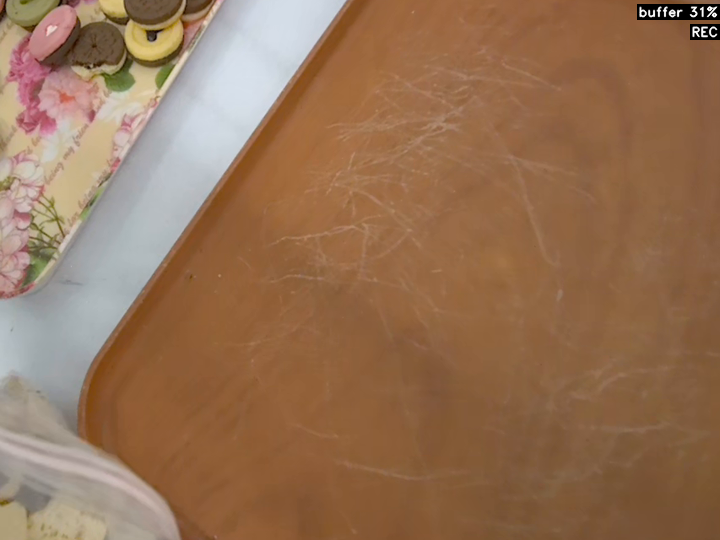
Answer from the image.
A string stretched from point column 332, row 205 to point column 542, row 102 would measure 9.7 cm.
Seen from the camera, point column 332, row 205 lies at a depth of 25.1 cm.
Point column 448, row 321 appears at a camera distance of 23.7 cm.
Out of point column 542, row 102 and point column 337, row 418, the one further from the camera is point column 542, row 102.
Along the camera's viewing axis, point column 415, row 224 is 25.0 cm out.
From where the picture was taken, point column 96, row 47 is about 26.0 cm away.
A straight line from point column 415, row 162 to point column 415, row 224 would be 2.8 cm long.
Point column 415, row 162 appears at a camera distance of 26.1 cm.
